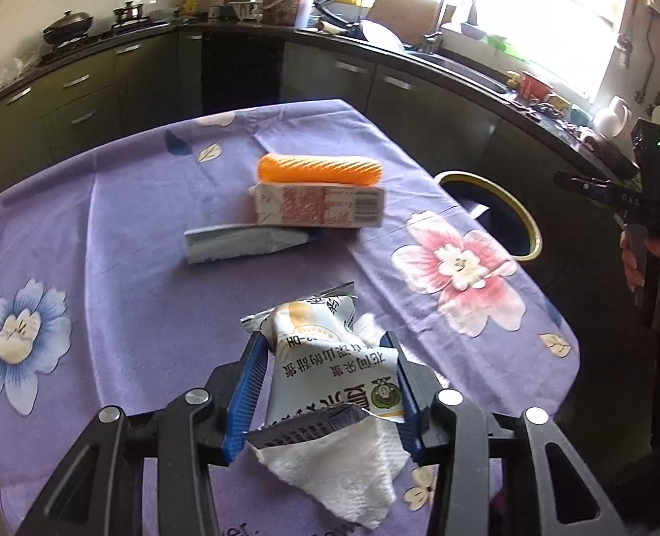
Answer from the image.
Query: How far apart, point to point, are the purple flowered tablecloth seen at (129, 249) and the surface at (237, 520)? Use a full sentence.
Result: The Euclidean distance from the purple flowered tablecloth seen at (129, 249) to the surface at (237, 520) measures 24.7 cm.
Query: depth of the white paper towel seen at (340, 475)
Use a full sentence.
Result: Seen from the camera, the white paper towel seen at (340, 475) lies at a depth of 15.4 cm.
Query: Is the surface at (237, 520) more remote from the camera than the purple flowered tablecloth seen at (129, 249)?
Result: No
